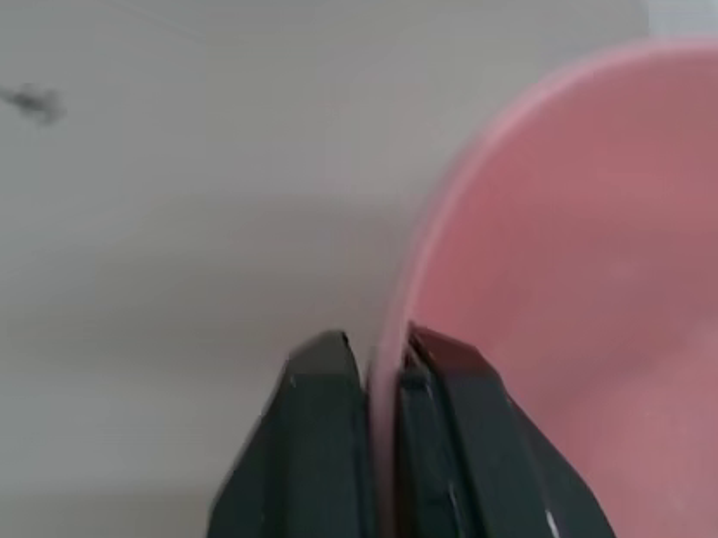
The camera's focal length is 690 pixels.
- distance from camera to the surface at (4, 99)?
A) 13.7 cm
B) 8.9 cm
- A
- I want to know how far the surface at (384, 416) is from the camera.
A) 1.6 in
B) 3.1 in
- B
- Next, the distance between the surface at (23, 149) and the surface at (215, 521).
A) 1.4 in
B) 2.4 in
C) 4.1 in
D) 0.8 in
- C
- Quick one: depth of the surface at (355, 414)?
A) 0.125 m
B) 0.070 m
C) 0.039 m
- B
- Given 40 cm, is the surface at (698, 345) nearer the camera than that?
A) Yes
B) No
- A
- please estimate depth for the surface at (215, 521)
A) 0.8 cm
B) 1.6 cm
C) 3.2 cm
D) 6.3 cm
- D
